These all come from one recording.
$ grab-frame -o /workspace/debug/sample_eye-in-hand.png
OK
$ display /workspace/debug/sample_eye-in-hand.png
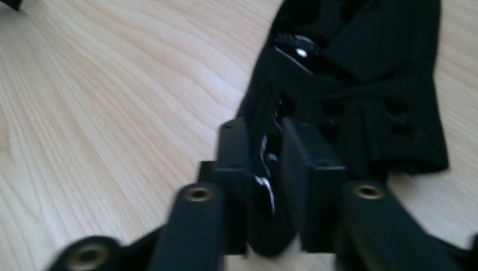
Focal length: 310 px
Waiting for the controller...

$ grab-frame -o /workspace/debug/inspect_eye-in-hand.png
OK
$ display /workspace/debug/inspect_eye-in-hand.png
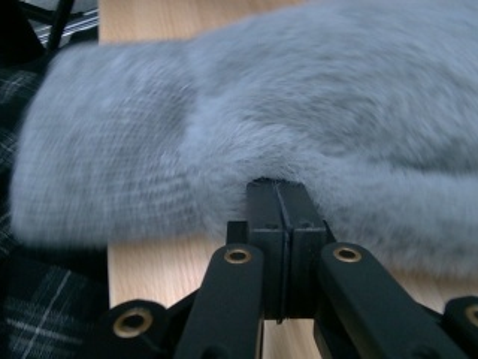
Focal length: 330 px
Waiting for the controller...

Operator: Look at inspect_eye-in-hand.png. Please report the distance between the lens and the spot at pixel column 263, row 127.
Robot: ~10.7 centimeters
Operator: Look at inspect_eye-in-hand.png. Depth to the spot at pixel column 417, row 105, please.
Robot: ~9.9 centimeters
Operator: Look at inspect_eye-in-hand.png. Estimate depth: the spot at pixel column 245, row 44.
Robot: ~13.0 centimeters
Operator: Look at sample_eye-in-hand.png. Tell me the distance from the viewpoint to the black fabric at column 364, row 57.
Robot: ~17.1 centimeters
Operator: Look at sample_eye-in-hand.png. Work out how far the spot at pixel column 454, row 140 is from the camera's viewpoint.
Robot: ~15.7 centimeters
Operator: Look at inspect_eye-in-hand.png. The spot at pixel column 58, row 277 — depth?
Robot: ~18.3 centimeters
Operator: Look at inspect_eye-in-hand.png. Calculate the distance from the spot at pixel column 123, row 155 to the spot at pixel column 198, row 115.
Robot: ~3.1 centimeters
